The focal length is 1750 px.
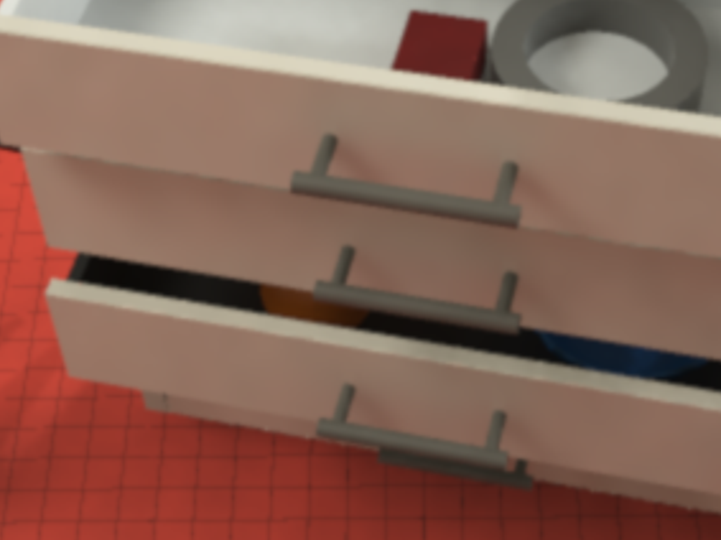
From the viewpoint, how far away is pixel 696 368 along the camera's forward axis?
1.00m

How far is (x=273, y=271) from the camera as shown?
3.135ft

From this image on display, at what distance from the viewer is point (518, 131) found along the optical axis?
31.61 inches

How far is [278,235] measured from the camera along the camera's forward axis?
3.054ft

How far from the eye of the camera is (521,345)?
105.6 cm

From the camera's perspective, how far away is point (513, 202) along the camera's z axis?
2.756ft

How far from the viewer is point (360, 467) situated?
126.8 cm

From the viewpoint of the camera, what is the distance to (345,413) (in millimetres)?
978
